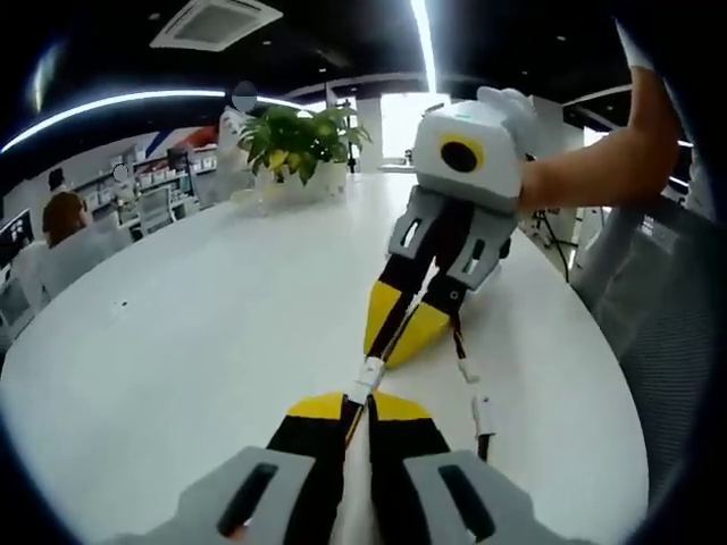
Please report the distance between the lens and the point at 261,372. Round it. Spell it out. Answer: fifteen centimetres
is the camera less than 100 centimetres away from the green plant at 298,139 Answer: yep
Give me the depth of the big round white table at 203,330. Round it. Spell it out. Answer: nineteen centimetres
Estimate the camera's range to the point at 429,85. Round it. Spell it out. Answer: three hundred sixty-seven centimetres
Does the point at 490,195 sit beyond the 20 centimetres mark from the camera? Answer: nope
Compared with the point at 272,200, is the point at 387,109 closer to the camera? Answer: nope
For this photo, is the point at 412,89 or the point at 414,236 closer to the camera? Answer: the point at 414,236
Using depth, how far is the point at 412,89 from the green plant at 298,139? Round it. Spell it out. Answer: five hundred fifty-five centimetres
